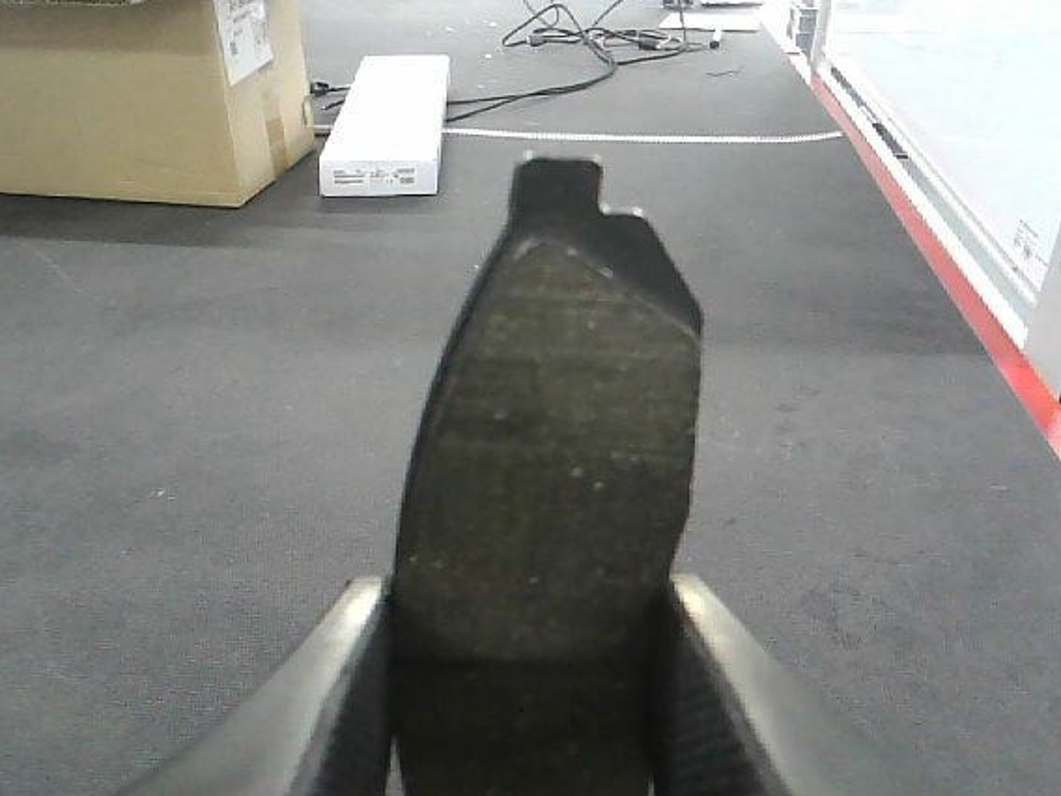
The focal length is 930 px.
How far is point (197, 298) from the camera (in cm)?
86.8
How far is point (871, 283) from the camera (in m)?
0.888
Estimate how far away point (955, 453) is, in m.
0.645
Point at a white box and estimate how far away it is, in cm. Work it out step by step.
Location: (380, 152)
Opposite edges: (335, 125), (441, 125)
Size in the image = 441 - 335 = 106 px
True size ≈ 13.6 cm
Depth = focal length * true size / size in the image = 930 * 13.6 / 106 = 119.3 cm
